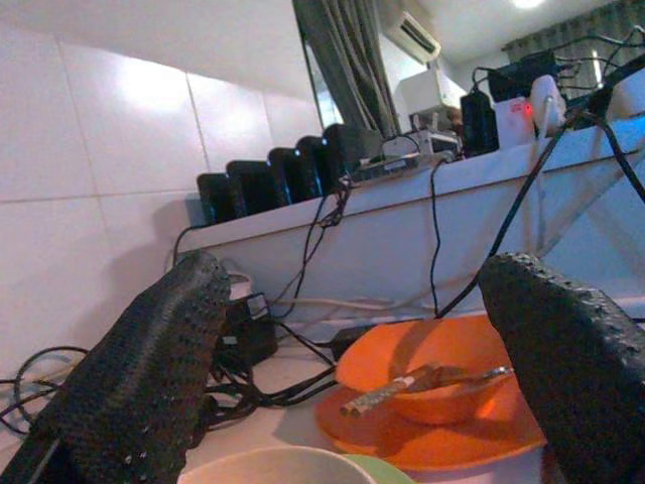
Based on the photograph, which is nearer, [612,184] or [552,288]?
[552,288]

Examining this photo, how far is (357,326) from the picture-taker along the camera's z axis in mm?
610

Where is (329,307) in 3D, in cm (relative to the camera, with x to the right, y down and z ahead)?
(0.8, 10.4, 64.3)

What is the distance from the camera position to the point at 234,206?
0.758m

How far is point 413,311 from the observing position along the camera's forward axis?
1.829 feet

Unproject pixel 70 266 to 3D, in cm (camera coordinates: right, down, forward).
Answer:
(-40.9, 4.1, 64.9)

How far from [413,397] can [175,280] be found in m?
0.284

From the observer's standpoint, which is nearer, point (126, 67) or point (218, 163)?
point (126, 67)

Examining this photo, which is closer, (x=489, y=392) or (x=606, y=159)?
(x=489, y=392)

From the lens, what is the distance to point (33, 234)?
0.612m

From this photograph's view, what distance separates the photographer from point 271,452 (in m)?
0.264

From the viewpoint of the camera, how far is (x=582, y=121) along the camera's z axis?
0.444 m

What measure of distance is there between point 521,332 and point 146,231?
78.3 centimetres

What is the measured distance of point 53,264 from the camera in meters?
0.630

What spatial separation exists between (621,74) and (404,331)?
352 mm

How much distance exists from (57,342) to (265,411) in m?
0.367

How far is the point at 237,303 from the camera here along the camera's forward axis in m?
0.638
